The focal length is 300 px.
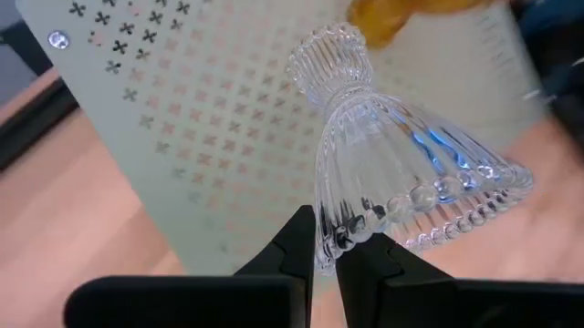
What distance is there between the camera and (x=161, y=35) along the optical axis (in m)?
0.16

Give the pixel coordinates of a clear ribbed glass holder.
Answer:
(392, 156)

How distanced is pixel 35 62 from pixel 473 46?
27.45 inches

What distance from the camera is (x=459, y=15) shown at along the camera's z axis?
0.768ft

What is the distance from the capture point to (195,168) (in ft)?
0.53

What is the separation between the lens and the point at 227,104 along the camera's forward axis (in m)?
0.17

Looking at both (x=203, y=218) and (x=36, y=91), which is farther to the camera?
(x=36, y=91)

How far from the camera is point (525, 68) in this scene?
0.836 feet

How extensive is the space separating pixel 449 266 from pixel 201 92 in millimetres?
389

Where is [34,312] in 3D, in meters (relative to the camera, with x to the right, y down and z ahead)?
(-0.218, 0.122, 0.245)

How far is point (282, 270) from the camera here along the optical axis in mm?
61

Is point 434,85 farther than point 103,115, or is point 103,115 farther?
point 434,85

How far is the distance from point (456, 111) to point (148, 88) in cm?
21.6

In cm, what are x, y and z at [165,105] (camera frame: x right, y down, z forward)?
(-6.9, -3.3, 15.8)

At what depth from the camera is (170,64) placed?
0.523 feet

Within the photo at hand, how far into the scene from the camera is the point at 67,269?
253 millimetres

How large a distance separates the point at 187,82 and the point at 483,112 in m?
0.22
